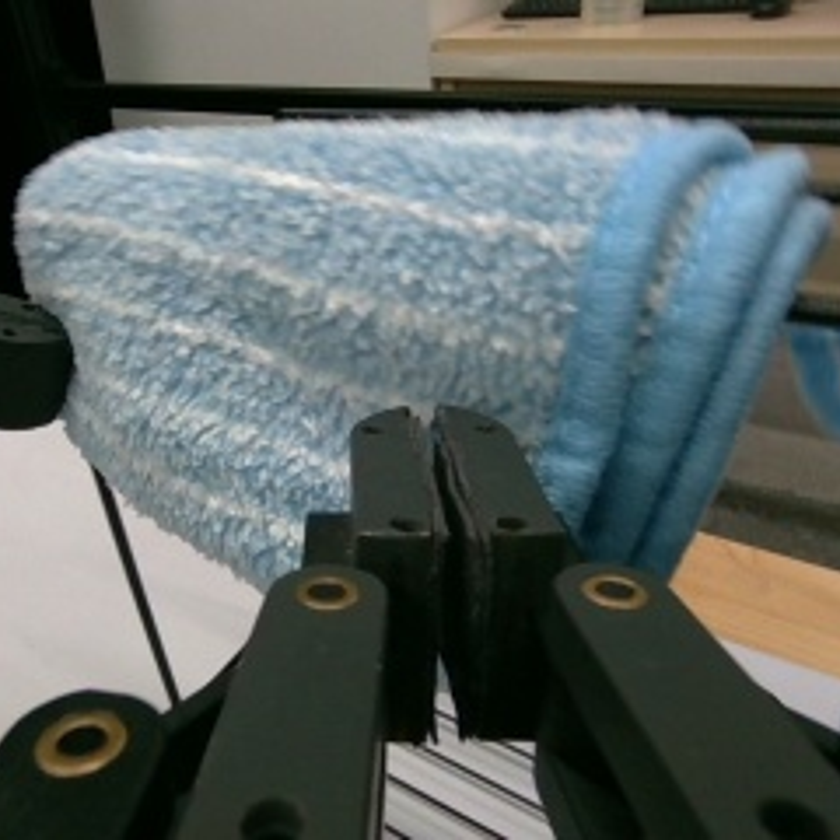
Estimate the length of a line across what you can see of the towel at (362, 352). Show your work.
Actual span: about 13.3 cm
Endpoints: (76, 365), (776, 334)
Span in pixels = sqrt((776 - 76)^2 + (365 - 334)^2) = 701 px
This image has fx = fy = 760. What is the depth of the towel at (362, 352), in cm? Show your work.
Distance from the camera = focal length * actual span / span in pixels = 760 * 13.3 / 701 = 14.4 cm
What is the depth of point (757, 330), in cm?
11.7
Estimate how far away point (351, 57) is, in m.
1.423
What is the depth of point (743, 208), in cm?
11.5
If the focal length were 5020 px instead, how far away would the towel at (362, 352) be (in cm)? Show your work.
Distance from the camera = focal length * actual span / span in pixels = 5020 * 13.3 / 701 = 95.2 cm
